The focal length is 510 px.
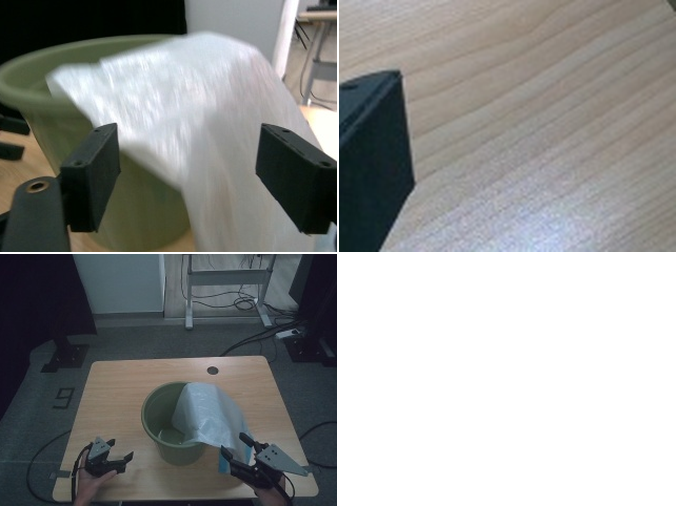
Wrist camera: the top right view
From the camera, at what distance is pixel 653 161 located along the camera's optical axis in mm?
168

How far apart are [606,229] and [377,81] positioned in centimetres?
8.6

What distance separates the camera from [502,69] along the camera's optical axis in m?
0.194

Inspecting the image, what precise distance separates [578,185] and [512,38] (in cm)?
7.0

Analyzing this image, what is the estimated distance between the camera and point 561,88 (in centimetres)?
18.8

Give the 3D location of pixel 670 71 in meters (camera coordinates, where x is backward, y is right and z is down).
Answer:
(-0.190, 0.063, -0.021)

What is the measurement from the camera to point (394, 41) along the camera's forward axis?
0.204 m

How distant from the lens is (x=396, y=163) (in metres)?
0.105

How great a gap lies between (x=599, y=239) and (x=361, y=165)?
8.6cm

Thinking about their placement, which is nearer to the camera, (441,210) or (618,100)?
(441,210)

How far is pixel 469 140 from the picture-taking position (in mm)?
176

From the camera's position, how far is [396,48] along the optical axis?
20.1cm

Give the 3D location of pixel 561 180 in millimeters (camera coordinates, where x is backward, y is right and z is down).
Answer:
(-165, 18, 17)

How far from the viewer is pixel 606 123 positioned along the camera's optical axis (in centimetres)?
17.7

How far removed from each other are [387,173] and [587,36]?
12.4 centimetres

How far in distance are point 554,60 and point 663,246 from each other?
0.269 ft

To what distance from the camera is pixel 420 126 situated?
0.180 metres

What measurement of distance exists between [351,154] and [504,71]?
112mm

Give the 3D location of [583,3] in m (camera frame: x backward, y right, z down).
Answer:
(-0.214, 0.032, -0.052)
